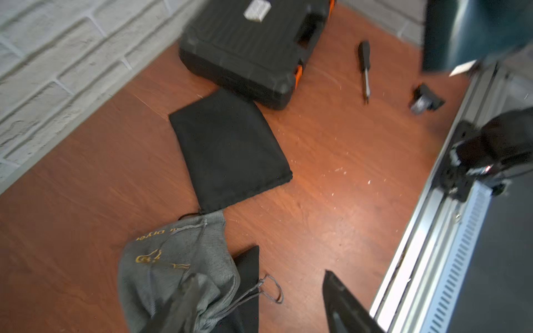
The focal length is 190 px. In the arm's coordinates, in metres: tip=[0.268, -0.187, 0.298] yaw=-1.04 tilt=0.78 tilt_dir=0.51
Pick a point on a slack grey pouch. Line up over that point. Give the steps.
Slack grey pouch: at (178, 253)
Where the gripper would land: (259, 247)
Error right in the image ≈ -0.123 m
Error up in the image ≈ -0.003 m
Image right, in the arm's axes = (cos(yaw), sin(yaw)) = (cos(-1.04), sin(-1.04)) = (0.506, -0.862)
Image up, in the arm's axes = (-sin(yaw), cos(yaw)) = (0.862, 0.506)
Move = error right · image right + error up · image up = -0.123 · (0.506, -0.862) + (-0.003) · (0.862, 0.506) = (-0.065, 0.105) m
New position = tip + move = (0.268, -0.187) + (-0.065, 0.105) = (0.203, -0.082) m
Distance to move = √((-0.065)² + 0.105²) = 0.123 m
Lined up before moving (within 0.02 m)? 0.123 ≥ 0.02, so no
